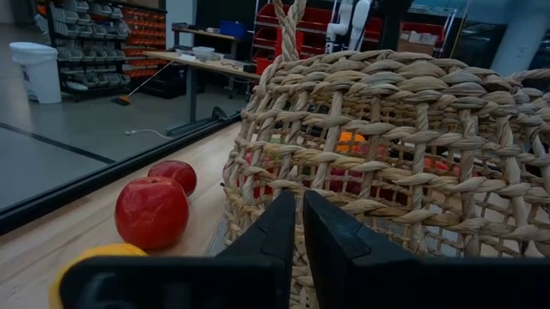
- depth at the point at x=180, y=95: 380.8 cm.
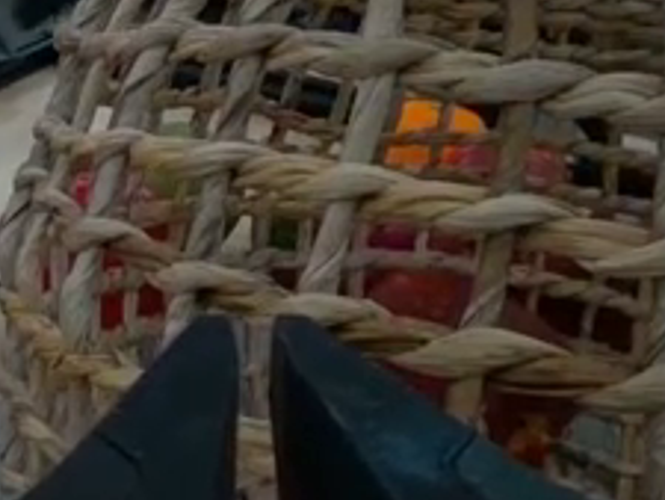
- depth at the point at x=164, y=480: 6.7 cm.
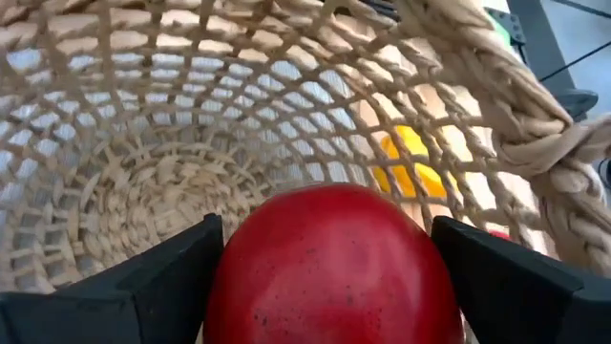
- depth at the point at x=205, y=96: 27.0 cm.
